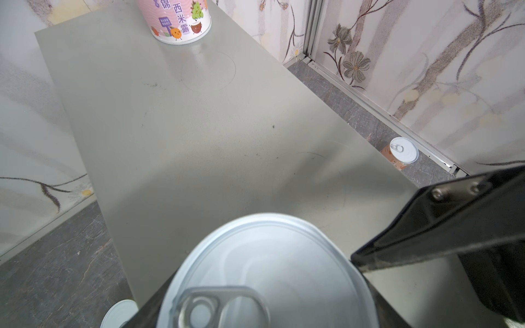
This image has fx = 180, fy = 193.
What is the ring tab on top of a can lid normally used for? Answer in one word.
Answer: Opening
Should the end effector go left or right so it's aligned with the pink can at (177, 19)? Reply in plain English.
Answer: Relative to the end effector, the pink can at (177, 19) falls on the left.
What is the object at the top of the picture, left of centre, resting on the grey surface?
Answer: It is a pink can with colourful pictures and writing on it.
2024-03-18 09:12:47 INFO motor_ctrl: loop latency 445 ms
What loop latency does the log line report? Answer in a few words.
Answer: 445 ms
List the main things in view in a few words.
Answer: Cans, a grey table, a black gripper, patterned walls
